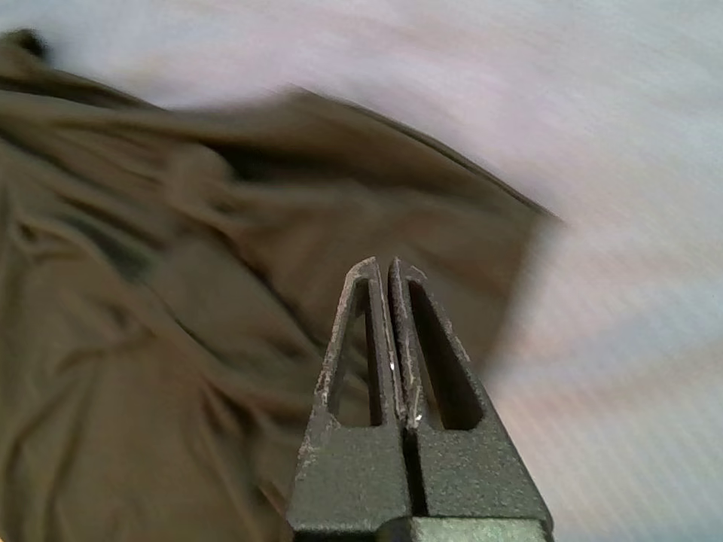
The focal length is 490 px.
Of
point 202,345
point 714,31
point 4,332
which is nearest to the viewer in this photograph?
point 714,31

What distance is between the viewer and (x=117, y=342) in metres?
0.301

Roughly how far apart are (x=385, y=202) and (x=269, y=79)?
0.290ft

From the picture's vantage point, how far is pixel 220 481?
28.2 cm

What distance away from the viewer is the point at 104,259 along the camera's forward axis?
28.3 centimetres

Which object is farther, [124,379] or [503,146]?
[124,379]

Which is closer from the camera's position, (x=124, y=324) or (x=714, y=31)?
(x=714, y=31)

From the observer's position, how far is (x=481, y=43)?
0.704ft

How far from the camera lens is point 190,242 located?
261 mm

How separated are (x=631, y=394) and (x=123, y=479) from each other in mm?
302

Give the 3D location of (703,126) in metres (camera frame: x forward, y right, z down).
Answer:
(0.194, 0.134, -0.057)

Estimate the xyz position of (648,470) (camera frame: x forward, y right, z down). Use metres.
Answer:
(0.217, 0.127, 0.089)

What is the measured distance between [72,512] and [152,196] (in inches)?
9.20

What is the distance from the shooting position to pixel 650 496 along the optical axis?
0.715ft

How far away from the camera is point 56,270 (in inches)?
12.23

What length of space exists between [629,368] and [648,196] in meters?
0.074

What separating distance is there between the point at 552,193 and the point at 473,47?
0.074 meters

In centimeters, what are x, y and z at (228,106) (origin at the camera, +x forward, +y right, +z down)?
(25.6, -7.1, -8.7)

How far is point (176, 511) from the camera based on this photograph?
0.297m

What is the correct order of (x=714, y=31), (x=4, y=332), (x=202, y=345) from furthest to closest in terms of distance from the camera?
1. (x=4, y=332)
2. (x=202, y=345)
3. (x=714, y=31)

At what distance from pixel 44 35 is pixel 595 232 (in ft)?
1.133

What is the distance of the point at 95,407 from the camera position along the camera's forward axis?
31.5 cm

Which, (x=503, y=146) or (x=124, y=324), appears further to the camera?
(x=124, y=324)
